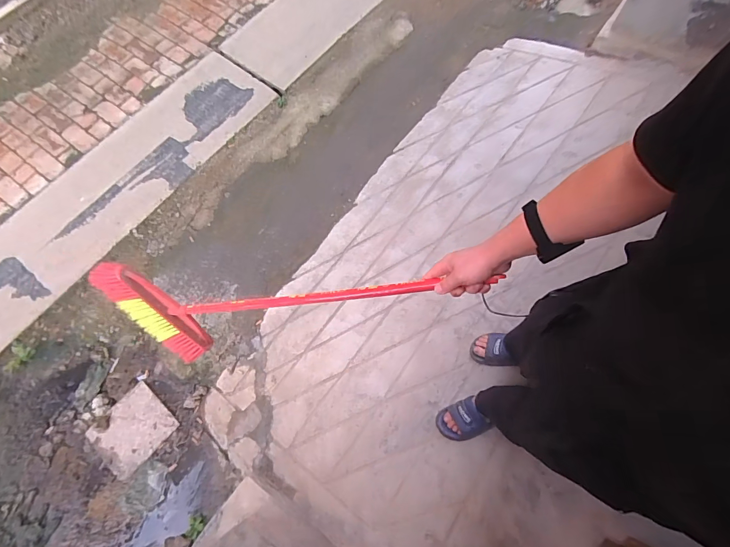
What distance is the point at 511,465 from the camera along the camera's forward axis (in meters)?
1.185

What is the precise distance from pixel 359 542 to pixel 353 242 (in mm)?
1181

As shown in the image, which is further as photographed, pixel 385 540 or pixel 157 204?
pixel 157 204

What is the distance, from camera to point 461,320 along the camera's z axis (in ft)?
4.836

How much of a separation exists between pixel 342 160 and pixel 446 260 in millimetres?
1531

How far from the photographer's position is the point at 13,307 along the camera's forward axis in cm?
184.2

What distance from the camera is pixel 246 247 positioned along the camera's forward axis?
6.104 feet

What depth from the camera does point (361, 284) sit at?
1699 mm

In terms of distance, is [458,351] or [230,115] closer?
[458,351]

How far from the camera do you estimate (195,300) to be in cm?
177.1

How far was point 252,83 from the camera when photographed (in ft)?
7.759

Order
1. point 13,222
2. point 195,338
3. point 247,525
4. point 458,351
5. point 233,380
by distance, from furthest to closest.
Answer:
point 13,222, point 233,380, point 458,351, point 247,525, point 195,338

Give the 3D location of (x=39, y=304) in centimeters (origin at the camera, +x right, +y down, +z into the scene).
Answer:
(-160.1, 15.5, 185.1)

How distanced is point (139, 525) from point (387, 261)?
1424mm

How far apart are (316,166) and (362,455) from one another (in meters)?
1.432

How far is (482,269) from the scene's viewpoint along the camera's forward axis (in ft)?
1.979

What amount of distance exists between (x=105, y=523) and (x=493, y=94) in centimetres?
274.4

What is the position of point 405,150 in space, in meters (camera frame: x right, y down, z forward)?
(0.219, -0.666, 2.041)

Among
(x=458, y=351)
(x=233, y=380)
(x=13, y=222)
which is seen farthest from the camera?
(x=13, y=222)

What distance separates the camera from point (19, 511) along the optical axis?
1.519 meters

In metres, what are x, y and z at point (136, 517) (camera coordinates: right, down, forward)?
(-0.880, 0.942, 1.449)

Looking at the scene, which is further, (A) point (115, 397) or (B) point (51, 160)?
(B) point (51, 160)

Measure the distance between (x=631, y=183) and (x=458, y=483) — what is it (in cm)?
109.6
